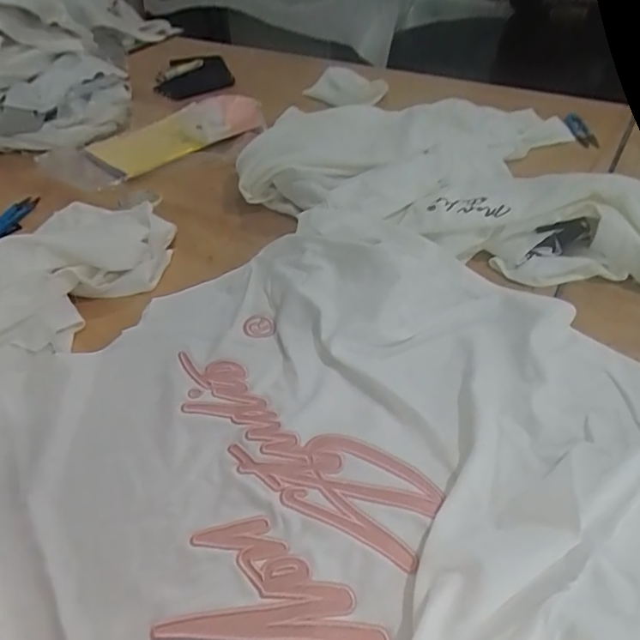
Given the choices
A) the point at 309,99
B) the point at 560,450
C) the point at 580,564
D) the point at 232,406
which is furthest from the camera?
the point at 309,99

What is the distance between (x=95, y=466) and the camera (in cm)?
42.6

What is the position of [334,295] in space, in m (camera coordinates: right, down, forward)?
(0.015, -0.026, 0.525)

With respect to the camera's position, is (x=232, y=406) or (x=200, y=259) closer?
(x=232, y=406)

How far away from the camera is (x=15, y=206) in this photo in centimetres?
77.5

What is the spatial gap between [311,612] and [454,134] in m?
0.69

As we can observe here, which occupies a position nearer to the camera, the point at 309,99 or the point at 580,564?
the point at 580,564

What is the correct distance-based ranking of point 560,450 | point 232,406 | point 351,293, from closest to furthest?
point 560,450, point 232,406, point 351,293

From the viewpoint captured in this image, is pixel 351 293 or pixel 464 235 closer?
pixel 351 293

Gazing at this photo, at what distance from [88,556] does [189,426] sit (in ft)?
0.41

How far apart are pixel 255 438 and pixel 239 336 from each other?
133 millimetres

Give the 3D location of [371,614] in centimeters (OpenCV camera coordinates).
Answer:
(3.5, 20.1, 33.3)

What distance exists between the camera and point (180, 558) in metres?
0.37

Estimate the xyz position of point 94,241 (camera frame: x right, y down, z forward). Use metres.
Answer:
(-0.269, -0.094, 0.586)

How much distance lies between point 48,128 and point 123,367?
0.63 metres

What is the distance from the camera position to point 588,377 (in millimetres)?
465

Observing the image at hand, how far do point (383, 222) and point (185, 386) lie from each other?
31.1 cm

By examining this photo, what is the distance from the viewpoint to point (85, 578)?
1.187 ft

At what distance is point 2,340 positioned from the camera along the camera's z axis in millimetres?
535

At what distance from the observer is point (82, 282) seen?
1.910 feet

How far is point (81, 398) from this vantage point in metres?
0.48

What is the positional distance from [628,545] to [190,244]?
0.57 meters

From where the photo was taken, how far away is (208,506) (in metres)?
0.40
